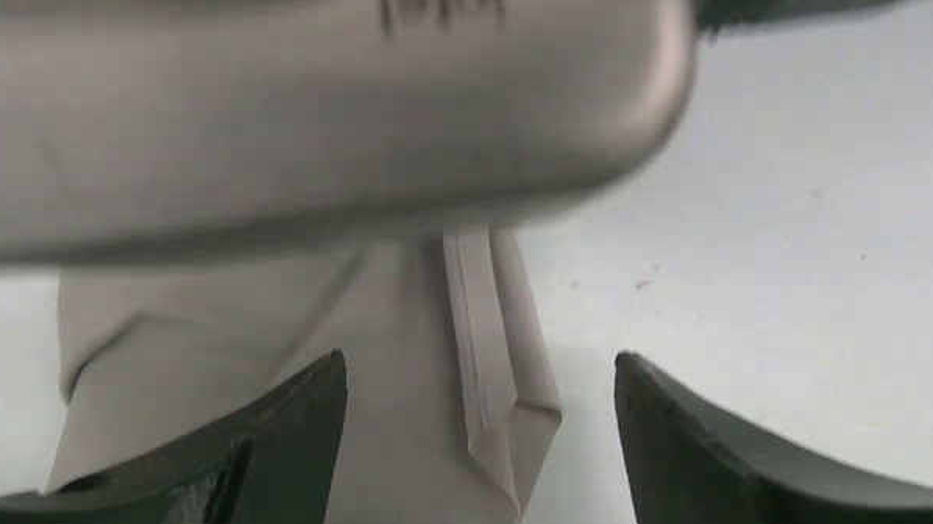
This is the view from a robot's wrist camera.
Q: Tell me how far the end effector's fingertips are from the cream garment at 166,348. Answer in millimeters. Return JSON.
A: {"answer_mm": 101}
